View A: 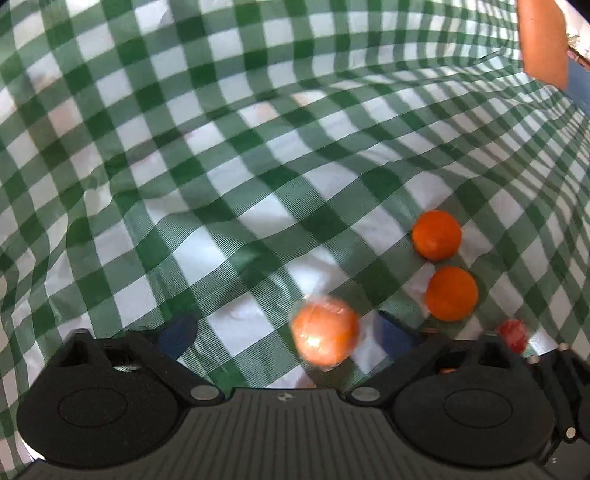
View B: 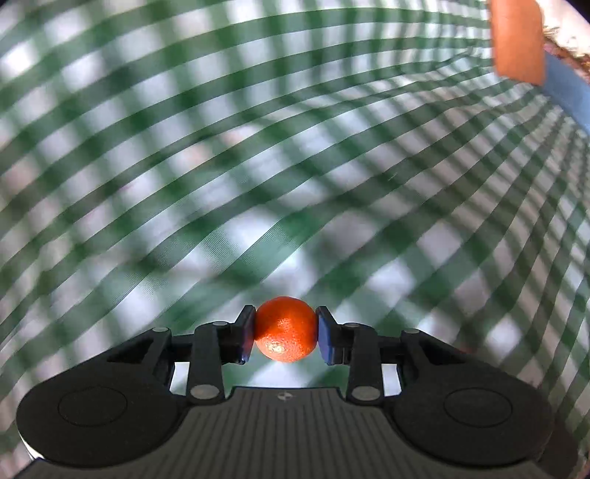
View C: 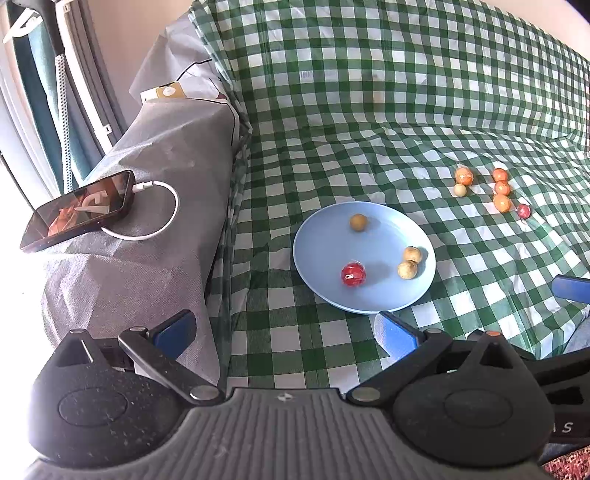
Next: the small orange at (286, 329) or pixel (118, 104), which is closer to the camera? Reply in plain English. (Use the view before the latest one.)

Between pixel (118, 104) and the small orange at (286, 329), the nearer to the camera turns out to be the small orange at (286, 329).

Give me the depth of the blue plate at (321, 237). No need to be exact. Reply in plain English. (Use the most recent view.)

The z-distance from the camera to the blue plate at (321, 237) is 397 millimetres.

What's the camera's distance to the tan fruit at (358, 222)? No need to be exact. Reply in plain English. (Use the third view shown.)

From the lens, the tan fruit at (358, 222) is about 404 millimetres away.

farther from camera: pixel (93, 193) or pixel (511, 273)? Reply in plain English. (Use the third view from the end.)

Between pixel (93, 193) and pixel (511, 273), the one lying at greater depth is pixel (93, 193).

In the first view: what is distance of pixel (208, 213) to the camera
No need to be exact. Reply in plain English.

Looking through the camera, pixel (208, 213) is about 205 millimetres away.

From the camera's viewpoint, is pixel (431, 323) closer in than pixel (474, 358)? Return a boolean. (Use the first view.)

false

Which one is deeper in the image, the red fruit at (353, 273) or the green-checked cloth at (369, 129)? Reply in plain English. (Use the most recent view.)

For the green-checked cloth at (369, 129) versus the red fruit at (353, 273), the deeper object is the green-checked cloth.

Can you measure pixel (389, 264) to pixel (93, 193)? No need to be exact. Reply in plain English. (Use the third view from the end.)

The distance separating pixel (389, 264) and pixel (93, 193) is roughly 268 millimetres.

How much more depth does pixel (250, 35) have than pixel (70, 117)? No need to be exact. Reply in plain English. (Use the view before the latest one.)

The range offset of pixel (250, 35) beyond pixel (70, 117) is 53 millimetres.

